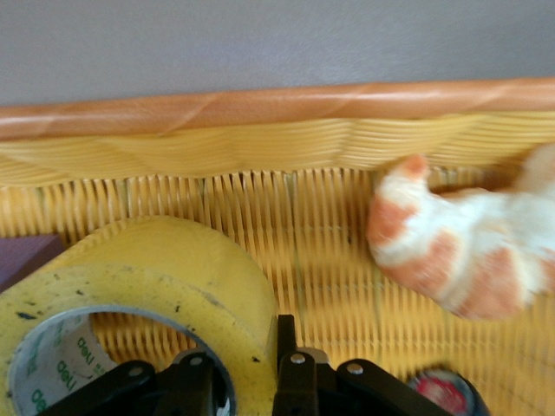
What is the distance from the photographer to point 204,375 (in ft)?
0.352

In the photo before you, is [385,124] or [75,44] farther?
[75,44]

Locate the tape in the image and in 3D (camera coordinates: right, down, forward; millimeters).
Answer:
(173, 269), at (-33, 19, 106)

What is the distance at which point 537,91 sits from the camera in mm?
107

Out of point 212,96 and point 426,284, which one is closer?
point 212,96

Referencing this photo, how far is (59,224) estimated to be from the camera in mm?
178

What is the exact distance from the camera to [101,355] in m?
0.165

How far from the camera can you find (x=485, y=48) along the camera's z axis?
0.554ft

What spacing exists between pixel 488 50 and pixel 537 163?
66 mm

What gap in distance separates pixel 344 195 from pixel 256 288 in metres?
0.074

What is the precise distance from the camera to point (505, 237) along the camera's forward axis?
0.142 m

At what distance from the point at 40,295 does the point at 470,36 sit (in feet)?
0.700

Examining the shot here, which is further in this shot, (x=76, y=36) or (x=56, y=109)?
(x=76, y=36)

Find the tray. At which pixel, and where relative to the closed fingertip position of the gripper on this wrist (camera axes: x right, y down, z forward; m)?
(260, 109), offset (0.005, -0.091, -0.059)

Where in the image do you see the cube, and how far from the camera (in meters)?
(21, 256), 0.162 meters

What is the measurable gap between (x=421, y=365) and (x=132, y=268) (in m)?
0.197

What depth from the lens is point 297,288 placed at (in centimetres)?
19.8

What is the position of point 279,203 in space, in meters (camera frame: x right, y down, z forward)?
(0.000, -0.003, 0.182)

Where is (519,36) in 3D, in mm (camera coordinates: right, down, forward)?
(121, -87, 168)

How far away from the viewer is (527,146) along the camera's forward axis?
14.5cm
